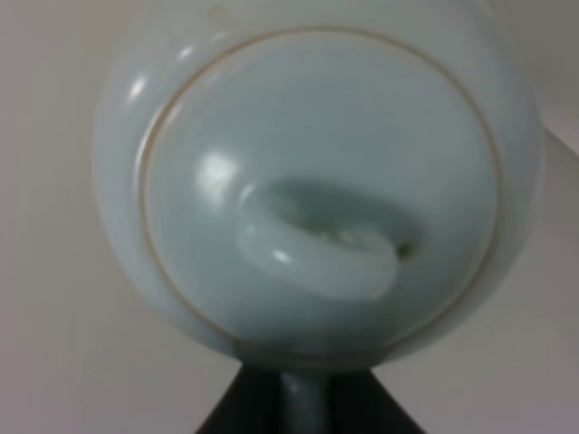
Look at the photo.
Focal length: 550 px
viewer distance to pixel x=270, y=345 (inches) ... 4.3
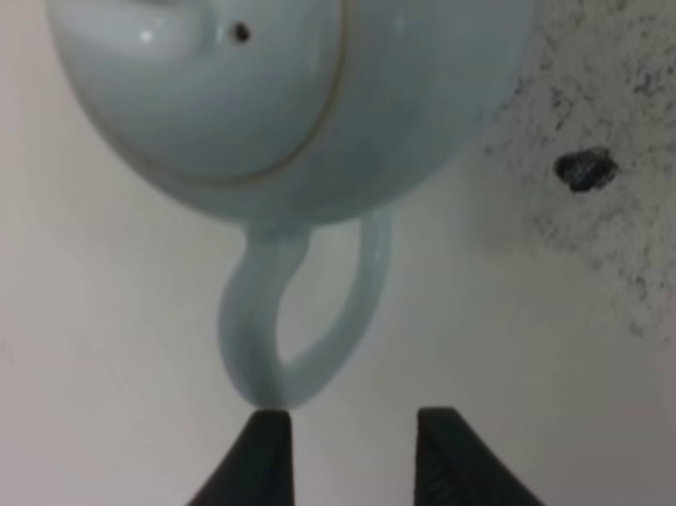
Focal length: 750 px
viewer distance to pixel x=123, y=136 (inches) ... 4.2
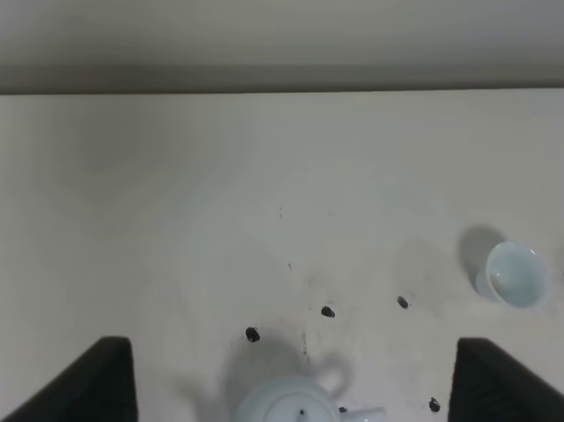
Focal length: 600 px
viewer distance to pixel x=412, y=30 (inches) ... 22.3
